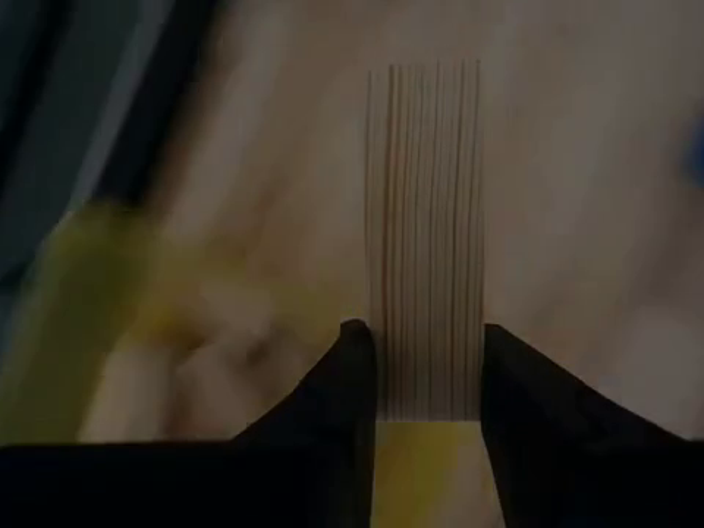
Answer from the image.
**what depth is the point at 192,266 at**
241mm

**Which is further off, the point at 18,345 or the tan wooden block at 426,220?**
the point at 18,345

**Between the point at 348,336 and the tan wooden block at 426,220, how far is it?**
28mm

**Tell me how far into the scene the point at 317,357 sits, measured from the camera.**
231mm

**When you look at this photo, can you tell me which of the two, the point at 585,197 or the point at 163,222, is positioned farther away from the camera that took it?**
the point at 163,222

